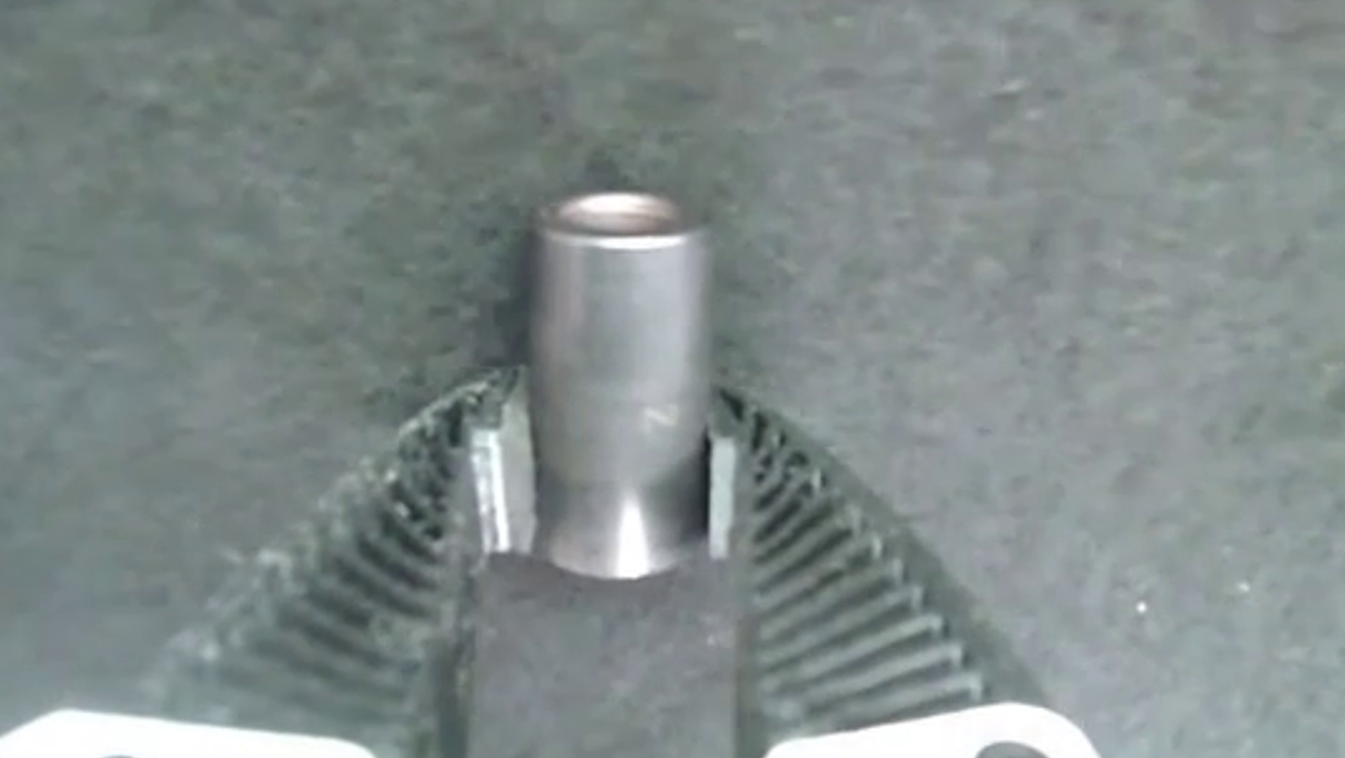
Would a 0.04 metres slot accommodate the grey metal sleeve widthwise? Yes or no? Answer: Yes
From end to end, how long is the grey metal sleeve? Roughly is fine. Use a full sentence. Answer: Measured end to end, the grey metal sleeve is approximately 0.04 metres.
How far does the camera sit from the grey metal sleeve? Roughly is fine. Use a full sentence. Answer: In this image, the depth of the grey metal sleeve is roughly 0.12 metres.
